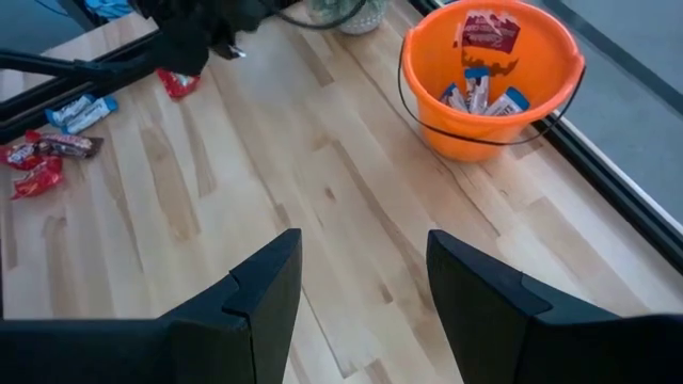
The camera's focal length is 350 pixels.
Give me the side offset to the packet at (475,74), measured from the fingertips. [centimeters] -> 15.9 centimeters right
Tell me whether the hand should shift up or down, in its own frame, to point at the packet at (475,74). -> up
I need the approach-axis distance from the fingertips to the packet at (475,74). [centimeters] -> 36.3 centimeters
